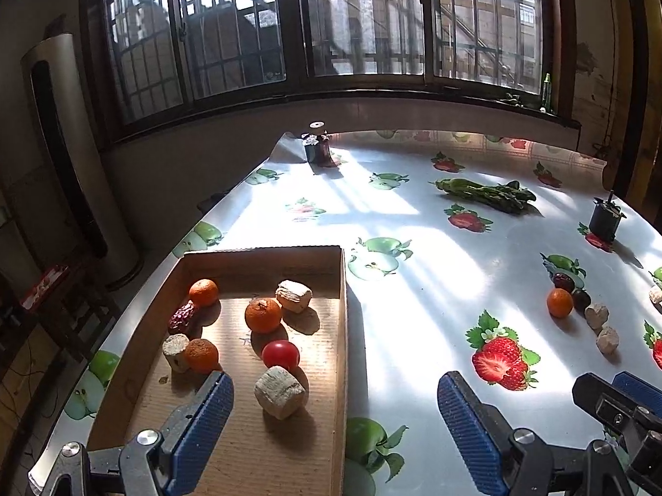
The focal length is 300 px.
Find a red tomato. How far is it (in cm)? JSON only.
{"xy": [279, 352], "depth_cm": 23.6}
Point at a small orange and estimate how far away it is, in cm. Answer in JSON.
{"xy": [262, 312], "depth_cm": 26.8}
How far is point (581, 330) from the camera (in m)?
0.252
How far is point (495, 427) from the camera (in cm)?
7.3
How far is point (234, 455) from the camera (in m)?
0.196
